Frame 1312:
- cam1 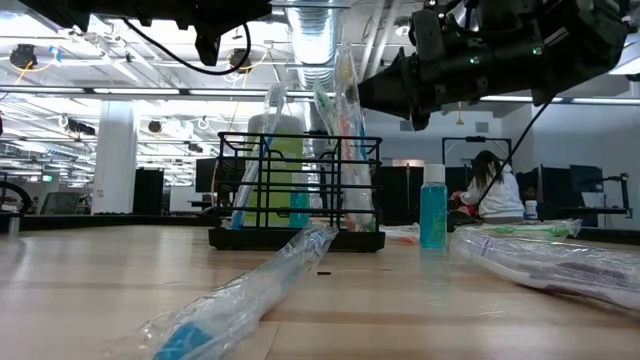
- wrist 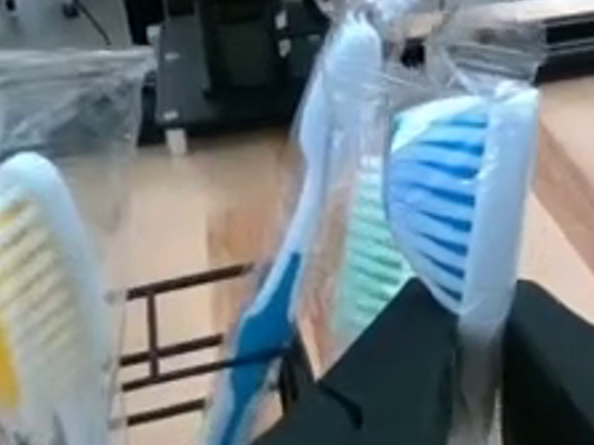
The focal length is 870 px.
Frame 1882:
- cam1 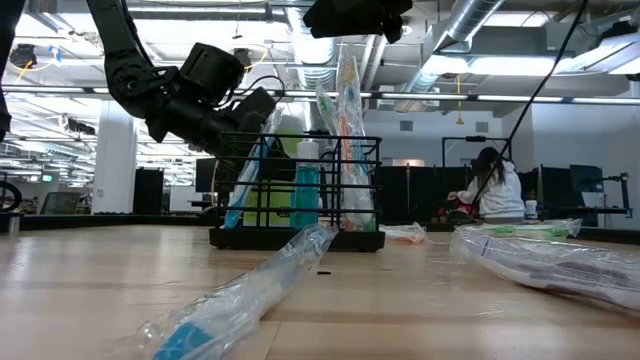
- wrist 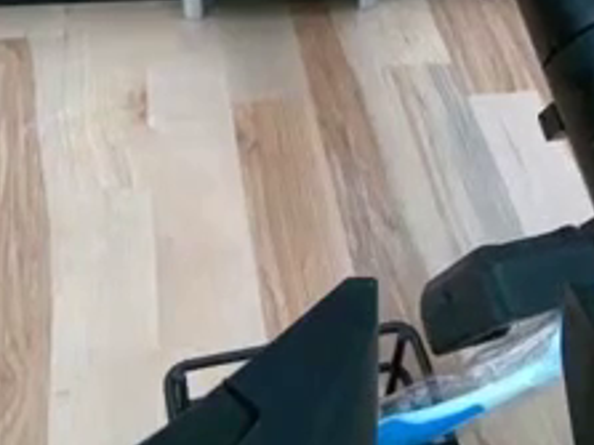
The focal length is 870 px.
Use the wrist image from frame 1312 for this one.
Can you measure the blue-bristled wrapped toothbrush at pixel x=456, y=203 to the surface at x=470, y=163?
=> 5 mm.
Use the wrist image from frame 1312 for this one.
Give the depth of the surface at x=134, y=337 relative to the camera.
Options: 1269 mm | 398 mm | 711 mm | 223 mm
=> 398 mm
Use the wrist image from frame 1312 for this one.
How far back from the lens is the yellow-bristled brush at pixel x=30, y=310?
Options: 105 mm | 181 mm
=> 105 mm
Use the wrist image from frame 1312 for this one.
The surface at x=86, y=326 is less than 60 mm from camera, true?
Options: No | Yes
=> No
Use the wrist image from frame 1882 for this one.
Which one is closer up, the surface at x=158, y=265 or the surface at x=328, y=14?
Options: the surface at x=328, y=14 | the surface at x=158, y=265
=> the surface at x=158, y=265
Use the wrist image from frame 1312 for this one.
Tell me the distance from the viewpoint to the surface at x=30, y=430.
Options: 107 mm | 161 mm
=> 107 mm
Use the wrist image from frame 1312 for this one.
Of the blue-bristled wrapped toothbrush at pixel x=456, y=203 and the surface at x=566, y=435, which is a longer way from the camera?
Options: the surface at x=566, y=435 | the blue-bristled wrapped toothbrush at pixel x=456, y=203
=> the blue-bristled wrapped toothbrush at pixel x=456, y=203
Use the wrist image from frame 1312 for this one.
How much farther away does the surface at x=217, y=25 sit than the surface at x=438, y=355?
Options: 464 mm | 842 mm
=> 464 mm
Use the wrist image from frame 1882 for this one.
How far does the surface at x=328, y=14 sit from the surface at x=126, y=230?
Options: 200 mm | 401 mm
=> 200 mm
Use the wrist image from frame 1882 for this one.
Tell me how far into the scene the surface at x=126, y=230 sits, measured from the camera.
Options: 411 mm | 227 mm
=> 411 mm
